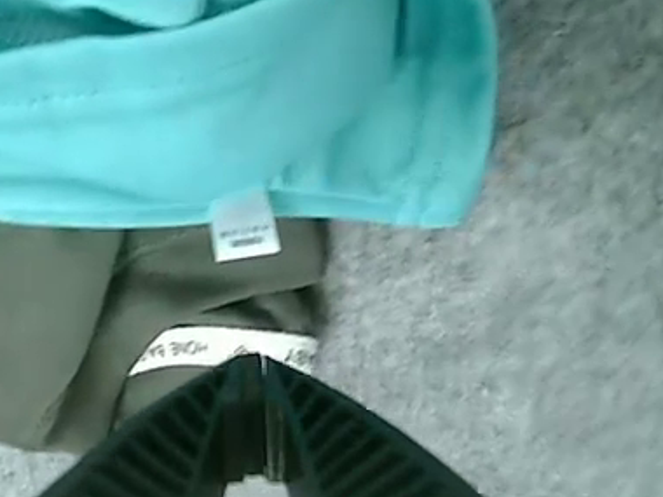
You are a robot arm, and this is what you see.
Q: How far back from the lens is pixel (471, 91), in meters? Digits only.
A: 0.182
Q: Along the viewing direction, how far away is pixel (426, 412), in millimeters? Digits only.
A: 214
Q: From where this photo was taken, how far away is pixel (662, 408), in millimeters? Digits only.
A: 211
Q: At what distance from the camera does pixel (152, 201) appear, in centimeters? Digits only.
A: 16.5
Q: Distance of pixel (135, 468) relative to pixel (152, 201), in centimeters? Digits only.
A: 7.6
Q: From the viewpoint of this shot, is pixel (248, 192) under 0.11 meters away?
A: Nope
